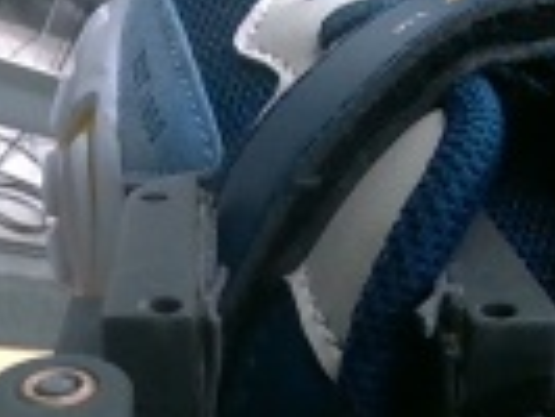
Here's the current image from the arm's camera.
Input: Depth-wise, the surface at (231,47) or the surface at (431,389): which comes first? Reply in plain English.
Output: The surface at (431,389) is closest.
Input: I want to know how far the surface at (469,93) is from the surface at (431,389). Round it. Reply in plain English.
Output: It comes to 3 centimetres.
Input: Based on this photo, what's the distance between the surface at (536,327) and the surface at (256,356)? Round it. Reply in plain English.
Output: About 3 centimetres, straight-line.
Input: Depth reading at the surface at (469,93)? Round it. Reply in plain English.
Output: It's about 9 centimetres away.
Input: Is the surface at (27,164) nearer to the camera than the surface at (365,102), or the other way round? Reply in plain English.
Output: I'd say the surface at (365,102).
